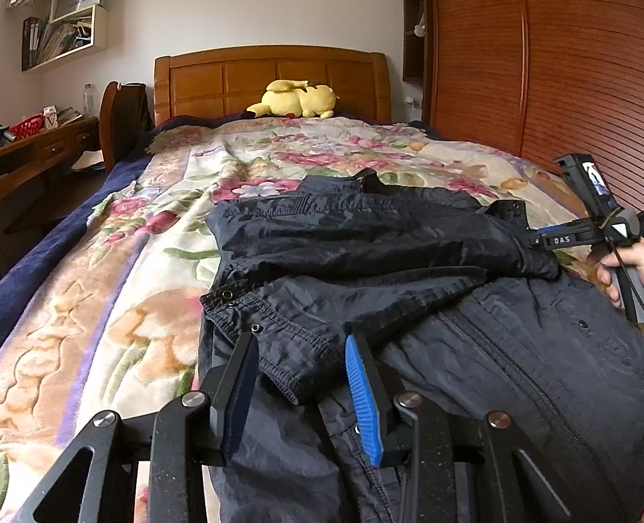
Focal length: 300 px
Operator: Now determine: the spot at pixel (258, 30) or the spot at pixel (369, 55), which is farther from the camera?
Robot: The spot at pixel (369, 55)
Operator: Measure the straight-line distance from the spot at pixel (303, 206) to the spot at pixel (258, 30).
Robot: About 1.666 m
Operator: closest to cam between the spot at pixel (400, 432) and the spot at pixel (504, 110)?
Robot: The spot at pixel (400, 432)
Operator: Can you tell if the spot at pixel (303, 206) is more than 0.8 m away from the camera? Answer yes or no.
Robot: No
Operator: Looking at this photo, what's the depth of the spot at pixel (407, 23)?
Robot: About 1.520 m
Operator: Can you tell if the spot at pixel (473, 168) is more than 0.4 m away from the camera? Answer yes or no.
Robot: Yes
